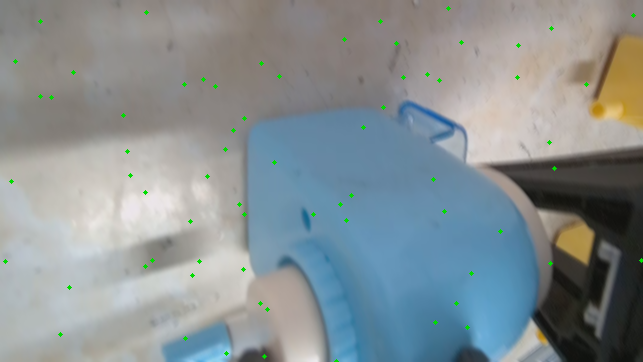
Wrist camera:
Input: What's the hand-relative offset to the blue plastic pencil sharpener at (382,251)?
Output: Estimate: 0.009m to the right, 0.023m up and 0.007m forward.
